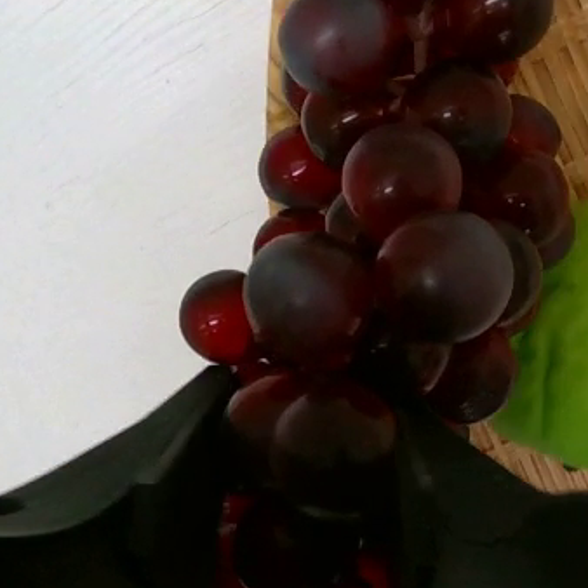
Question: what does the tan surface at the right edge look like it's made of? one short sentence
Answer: It looks like woven wicker or bamboo.

Question: Which way to the grapes at (394, 232) from the tool tip, left or right?
Answer: I'm going with right.

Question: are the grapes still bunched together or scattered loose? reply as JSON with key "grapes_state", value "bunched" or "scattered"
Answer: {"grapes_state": "bunched"}

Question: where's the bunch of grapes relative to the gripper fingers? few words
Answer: between the two fingers, extending beyond them

